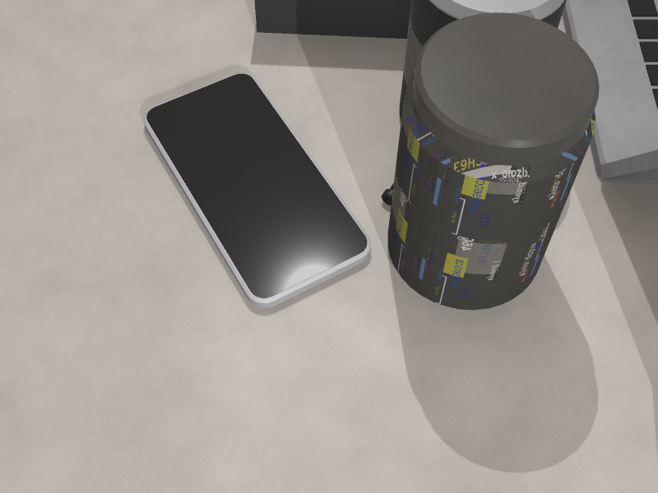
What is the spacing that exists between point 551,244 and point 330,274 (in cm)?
11.9

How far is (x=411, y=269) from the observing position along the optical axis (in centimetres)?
42.8

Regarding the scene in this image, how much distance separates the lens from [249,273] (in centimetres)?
44.2

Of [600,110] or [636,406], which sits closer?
[636,406]

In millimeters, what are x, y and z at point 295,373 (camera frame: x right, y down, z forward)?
(-16, 61, 422)

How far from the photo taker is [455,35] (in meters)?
0.362

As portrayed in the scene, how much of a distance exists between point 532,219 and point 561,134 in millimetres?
50

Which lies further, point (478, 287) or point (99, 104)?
point (99, 104)

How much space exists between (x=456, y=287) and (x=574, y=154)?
0.095 meters

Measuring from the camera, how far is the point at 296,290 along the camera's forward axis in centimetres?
44.0

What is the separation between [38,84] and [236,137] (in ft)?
0.426

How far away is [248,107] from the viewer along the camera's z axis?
50.2cm

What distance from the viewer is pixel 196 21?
551 millimetres

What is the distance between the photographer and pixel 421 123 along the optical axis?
358mm

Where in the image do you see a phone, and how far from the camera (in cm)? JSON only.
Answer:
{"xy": [257, 190], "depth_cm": 47.0}

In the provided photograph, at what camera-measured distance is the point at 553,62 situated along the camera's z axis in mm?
355

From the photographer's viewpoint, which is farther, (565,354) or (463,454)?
(565,354)

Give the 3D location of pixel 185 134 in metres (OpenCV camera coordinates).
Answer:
(-0.080, -0.063, 0.491)
